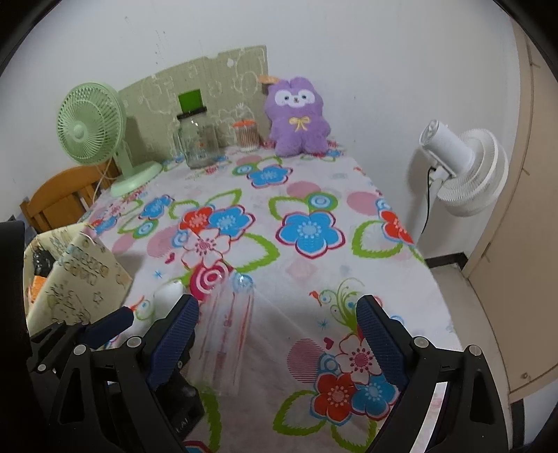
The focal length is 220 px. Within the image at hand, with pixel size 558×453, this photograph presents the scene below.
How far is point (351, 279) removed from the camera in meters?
0.198

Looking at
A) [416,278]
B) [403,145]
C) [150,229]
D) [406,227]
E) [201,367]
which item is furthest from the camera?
[406,227]

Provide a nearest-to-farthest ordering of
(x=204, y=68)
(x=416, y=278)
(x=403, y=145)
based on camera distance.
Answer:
(x=416, y=278) → (x=204, y=68) → (x=403, y=145)

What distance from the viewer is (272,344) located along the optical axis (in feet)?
0.525

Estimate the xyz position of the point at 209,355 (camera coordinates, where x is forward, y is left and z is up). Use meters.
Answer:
(0.154, 0.057, -0.098)

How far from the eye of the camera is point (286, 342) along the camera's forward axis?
0.524 ft

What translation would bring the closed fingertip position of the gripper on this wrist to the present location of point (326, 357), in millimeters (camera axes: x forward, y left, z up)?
(16, -37, -56)

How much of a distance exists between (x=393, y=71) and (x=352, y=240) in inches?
22.11

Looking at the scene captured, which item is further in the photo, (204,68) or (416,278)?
(204,68)

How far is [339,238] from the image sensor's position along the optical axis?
24.2cm

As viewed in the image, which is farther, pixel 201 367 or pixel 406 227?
pixel 406 227

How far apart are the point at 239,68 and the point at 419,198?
756 millimetres

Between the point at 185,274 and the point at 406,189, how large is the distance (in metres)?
0.755

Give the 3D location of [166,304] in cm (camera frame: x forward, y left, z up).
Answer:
(18.1, 10.7, -6.4)

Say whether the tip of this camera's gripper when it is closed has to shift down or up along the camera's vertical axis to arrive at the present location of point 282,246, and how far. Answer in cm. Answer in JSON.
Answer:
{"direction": "up", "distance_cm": 2.8}

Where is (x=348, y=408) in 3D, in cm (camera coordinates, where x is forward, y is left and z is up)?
(11.2, -5.1, -12.2)

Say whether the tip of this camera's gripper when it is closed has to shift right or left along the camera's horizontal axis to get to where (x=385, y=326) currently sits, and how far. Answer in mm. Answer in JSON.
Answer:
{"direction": "right", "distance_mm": 46}

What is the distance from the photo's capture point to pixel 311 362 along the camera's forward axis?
5.67 inches

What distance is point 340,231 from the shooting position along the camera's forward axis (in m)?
0.251

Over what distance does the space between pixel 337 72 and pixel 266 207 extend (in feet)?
1.481

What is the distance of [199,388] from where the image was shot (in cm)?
13.2

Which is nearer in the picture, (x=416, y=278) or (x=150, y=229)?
(x=416, y=278)

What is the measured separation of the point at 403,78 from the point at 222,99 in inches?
20.77

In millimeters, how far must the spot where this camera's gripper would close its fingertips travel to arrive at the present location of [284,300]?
64

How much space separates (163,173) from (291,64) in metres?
0.446

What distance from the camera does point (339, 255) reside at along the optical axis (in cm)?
22.2

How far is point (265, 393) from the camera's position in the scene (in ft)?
0.423
